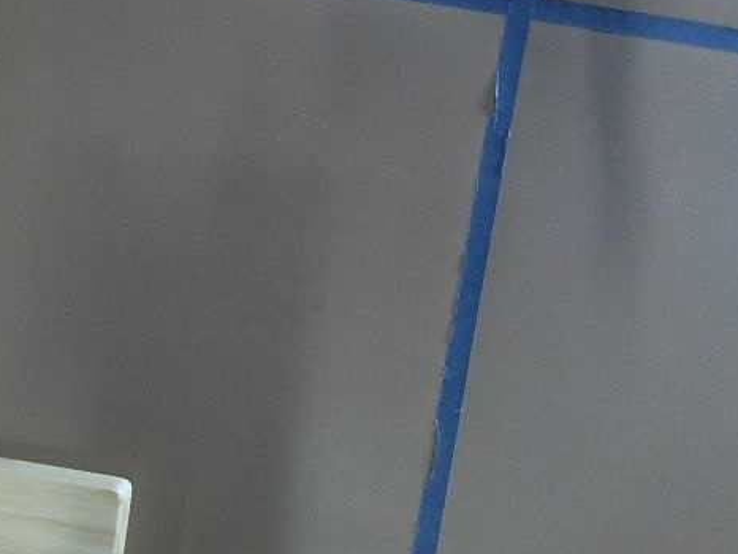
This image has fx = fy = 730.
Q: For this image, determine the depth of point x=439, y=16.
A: about 30.4cm
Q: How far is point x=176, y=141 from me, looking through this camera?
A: about 30.6cm
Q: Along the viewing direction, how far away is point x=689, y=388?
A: about 31.4cm
